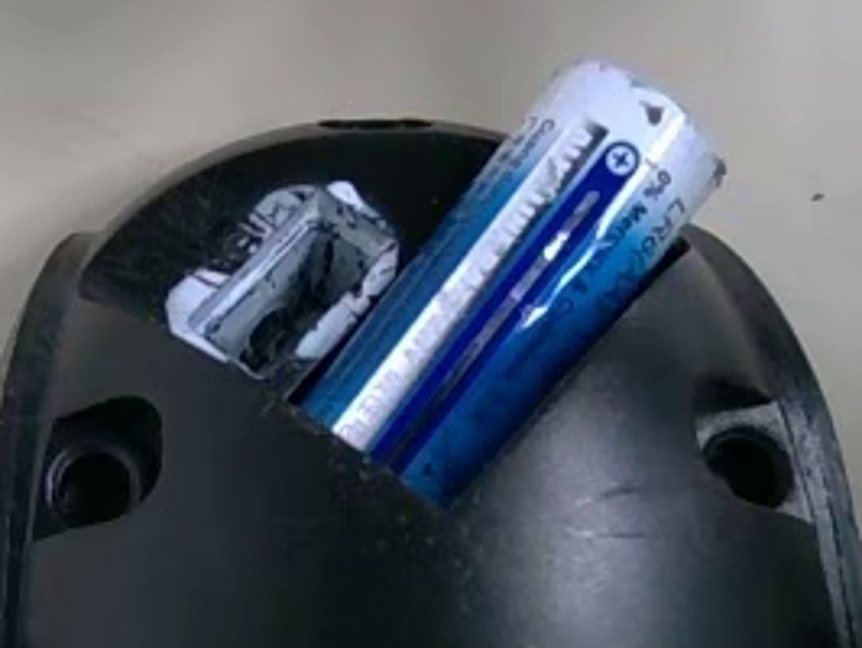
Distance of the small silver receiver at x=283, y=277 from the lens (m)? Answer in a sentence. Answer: From the lens, the small silver receiver at x=283, y=277 is about 0.09m away.
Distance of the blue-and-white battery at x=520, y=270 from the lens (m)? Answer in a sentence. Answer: From the lens, the blue-and-white battery at x=520, y=270 is about 0.08m away.
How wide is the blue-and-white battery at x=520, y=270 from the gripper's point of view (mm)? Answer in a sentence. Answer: A grasp on the blue-and-white battery at x=520, y=270 requires a jaw opening of about 12mm.
